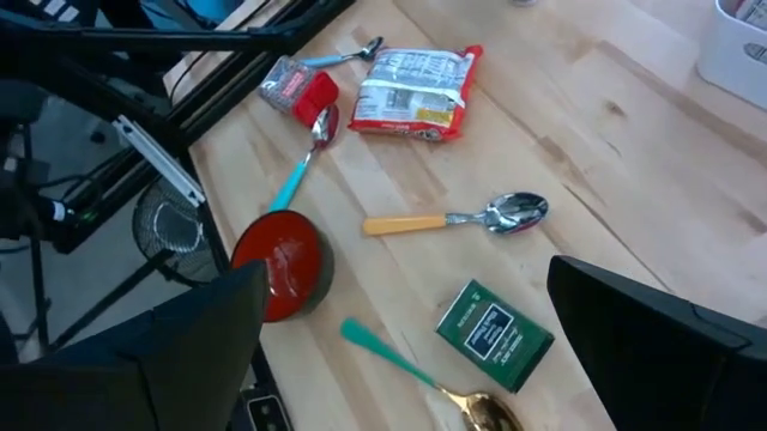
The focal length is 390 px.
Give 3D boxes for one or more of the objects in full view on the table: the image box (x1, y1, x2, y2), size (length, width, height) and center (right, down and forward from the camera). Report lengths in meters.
1. yellow handled spoon: [363, 193, 549, 236]; [0.186, 0.034, 0.021]; [0.064, 0.007, 0.391] m
2. red noodle packet: [349, 45, 483, 141]; [0.124, 0.108, 0.042]; [0.036, -0.135, 0.438] m

